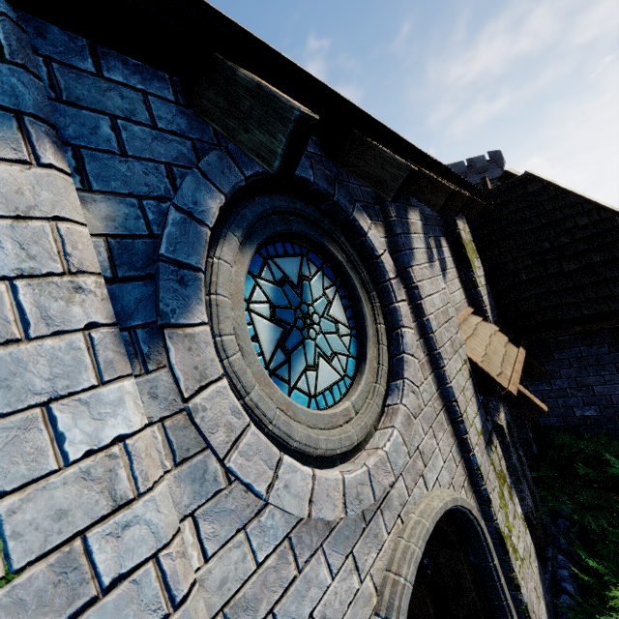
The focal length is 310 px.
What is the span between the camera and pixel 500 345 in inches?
192

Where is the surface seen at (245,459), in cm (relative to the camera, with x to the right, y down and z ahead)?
(-28, 66, 136)

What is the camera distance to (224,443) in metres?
1.31

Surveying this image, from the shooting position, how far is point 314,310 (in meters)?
2.47

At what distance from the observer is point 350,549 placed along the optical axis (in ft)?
5.71

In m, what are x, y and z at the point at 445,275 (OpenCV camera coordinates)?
(2.16, -0.55, 4.92)

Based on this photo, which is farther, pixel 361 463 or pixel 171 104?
pixel 361 463

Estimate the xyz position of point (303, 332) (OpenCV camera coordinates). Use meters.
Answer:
(-0.05, 0.17, 2.30)

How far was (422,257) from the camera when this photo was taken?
3641 millimetres

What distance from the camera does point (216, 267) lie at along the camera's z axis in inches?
66.3

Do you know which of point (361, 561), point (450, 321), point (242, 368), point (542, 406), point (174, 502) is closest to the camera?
point (174, 502)

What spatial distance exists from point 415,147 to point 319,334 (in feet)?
7.54

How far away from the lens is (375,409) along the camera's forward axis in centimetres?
244

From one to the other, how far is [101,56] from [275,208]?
1.14m

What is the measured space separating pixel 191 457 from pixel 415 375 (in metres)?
2.16

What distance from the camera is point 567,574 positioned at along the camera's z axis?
4.27m

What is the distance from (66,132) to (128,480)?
1.30m

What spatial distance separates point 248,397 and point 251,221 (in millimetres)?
1083

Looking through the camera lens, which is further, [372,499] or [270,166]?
[372,499]

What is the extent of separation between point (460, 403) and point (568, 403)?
4342 millimetres

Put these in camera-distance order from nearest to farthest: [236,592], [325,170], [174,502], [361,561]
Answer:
[174,502], [236,592], [361,561], [325,170]

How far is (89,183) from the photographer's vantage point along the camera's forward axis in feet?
4.00

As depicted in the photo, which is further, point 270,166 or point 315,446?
point 315,446
